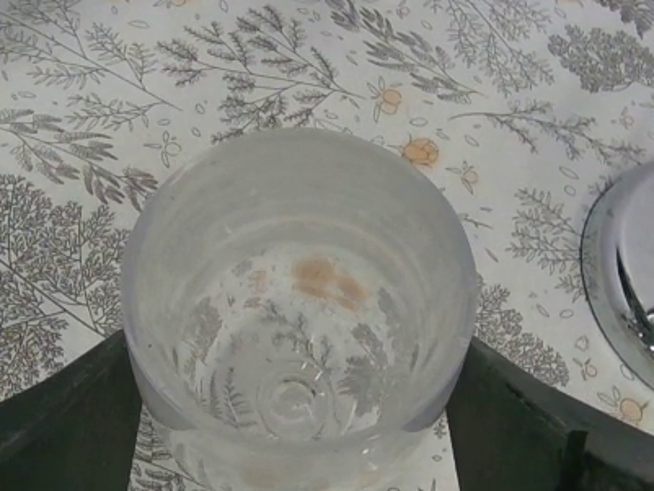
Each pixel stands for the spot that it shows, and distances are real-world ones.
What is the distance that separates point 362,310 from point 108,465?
7.3 cm

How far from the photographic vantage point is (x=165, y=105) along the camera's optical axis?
1.126 feet

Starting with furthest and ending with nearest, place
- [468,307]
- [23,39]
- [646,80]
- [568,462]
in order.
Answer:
1. [646,80]
2. [23,39]
3. [468,307]
4. [568,462]

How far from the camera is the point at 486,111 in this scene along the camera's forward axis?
0.369 meters

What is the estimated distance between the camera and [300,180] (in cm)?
14.9

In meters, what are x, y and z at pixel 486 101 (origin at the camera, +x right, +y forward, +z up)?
(0.091, 0.373, 0.082)

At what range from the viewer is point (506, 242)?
1.092 feet

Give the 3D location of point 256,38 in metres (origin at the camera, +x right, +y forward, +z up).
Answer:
(-0.041, 0.372, 0.119)

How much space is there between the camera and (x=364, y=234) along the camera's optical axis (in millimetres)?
154

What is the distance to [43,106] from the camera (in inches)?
13.12

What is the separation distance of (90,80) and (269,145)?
24.0cm

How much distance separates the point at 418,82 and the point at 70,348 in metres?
0.236

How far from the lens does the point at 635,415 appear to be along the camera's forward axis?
0.301m

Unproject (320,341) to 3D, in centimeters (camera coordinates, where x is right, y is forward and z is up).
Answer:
(-0.2, 17.0, -2.6)

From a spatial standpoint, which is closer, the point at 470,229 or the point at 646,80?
the point at 470,229

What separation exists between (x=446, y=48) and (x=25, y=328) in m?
0.279

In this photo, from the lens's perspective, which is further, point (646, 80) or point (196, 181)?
point (646, 80)

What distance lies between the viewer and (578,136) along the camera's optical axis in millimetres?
370

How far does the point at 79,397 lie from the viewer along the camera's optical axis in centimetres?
10.3

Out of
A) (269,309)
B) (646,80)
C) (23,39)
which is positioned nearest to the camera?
(269,309)

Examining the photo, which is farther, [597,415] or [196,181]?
[196,181]

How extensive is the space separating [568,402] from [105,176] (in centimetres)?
27.0

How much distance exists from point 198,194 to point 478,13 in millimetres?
317
